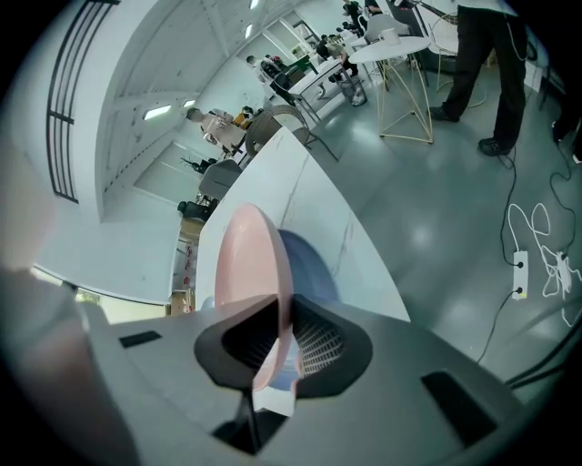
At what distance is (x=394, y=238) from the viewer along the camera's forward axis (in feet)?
2.343

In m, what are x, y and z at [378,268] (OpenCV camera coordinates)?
(0.101, 0.044, 0.136)

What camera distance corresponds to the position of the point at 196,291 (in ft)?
1.744

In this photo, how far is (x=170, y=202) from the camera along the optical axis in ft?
9.256

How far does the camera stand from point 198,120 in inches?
54.86

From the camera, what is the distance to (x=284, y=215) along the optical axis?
10.64 inches

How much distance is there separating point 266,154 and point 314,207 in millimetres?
305

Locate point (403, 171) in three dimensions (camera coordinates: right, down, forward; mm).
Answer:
(796, -404, 753)

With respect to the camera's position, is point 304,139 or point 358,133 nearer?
point 304,139

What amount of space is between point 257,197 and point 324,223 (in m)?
0.225

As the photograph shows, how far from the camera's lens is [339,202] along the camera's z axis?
19.4 cm

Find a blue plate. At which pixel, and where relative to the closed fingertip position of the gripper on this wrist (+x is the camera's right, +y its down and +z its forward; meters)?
(312, 266), offset (0.040, 0.001, 0.088)

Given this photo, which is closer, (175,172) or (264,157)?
(264,157)

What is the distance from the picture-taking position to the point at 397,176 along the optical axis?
0.776 metres

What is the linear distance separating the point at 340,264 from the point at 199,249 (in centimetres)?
72.5

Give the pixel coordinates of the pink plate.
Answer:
(247, 264)

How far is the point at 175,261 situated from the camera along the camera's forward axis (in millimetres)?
1790

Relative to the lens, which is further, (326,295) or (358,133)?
(358,133)

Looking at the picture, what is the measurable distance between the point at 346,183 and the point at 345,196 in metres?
0.119
